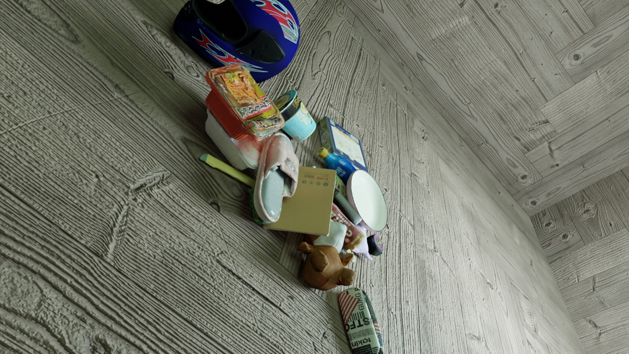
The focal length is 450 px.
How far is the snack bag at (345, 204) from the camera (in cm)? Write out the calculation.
Endpoints: (336, 176), (359, 224)
Actual size ≈ 15.7 cm
Size in pixels = √((359 - 336)² + (224 - 176)²) = 53 px
Distance from the camera = focal length × actual size / size in pixels = 450 × 15.7 / 53 = 133.3 cm
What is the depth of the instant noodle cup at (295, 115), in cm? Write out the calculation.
Endpoints: (280, 95), (306, 138)
Actual size ≈ 14.3 cm
Size in pixels = √((306 - 280)² + (138 - 95)²) = 50 px
Distance from the camera = focal length × actual size / size in pixels = 450 × 14.3 / 50 = 128.7 cm
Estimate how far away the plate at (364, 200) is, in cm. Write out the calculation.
Endpoints: (353, 172), (382, 230)
Actual size ≈ 19.0 cm
Size in pixels = √((382 - 353)² + (230 - 172)²) = 65 px
Distance from the camera = focal length × actual size / size in pixels = 450 × 19.0 / 65 = 131.5 cm
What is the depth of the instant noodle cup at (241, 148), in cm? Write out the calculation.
Endpoints: (207, 108), (256, 168)
Actual size ≈ 18.2 cm
Size in pixels = √((256 - 207)² + (168 - 108)²) = 77 px
Distance from the camera = focal length × actual size / size in pixels = 450 × 18.2 / 77 = 106.4 cm
